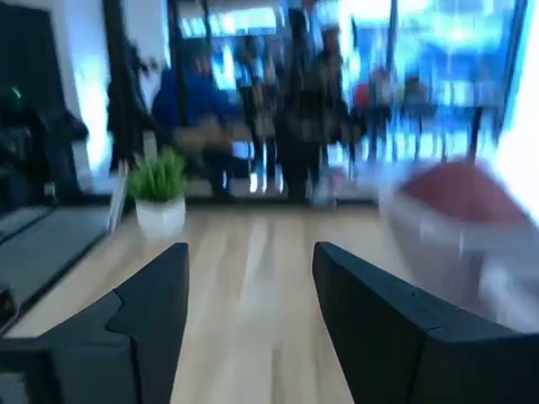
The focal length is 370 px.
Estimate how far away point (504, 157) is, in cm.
361.0
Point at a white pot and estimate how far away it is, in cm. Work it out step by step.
Pixel: (162, 217)
Edges: (138, 221), (185, 217)
Size in the image = √((185 − 138)² + (221 − 217)²) = 47 px
Physical size ≈ 8.6 cm
Distance from the camera = focal length × physical size ÷ size in the image = 370 × 8.6 ÷ 47 = 67.7 cm
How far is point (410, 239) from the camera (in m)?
0.381
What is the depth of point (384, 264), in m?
0.562
